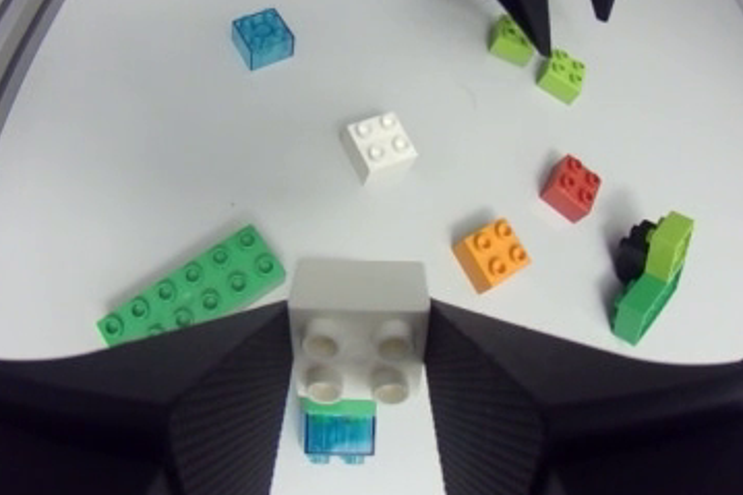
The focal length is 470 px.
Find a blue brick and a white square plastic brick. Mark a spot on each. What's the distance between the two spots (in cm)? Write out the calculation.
Blue brick: at (261, 34), depth ~ 28.3 cm
White square plastic brick: at (379, 150), depth ~ 26.3 cm
Gap in the image plane ~ 10.6 cm
Depth gap = 28.3 - 26.3 = 2.0 cm
Total distance = sqrt(gap in the image plane**2 + depth gap**2) = sqrt(10.6**2 + 2.0**2) = 10.8 cm
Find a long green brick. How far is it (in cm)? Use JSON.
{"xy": [646, 295], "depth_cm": 24.7}
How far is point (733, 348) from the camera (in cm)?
28.2
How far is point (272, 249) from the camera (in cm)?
24.7
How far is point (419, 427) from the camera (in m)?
0.22
